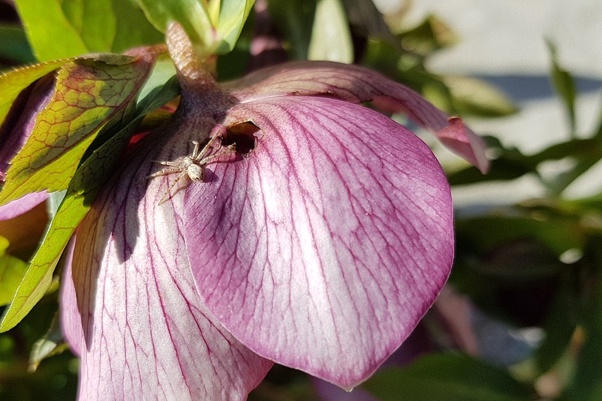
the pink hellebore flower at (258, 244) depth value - 0.12 m
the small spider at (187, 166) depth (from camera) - 0.12 m
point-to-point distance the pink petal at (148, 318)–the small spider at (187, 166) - 0.02 m
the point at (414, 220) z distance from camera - 0.12 m
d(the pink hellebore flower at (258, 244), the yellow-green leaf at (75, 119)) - 0.03 m
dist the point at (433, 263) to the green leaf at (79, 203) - 0.05 m
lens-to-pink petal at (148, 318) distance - 0.12 m
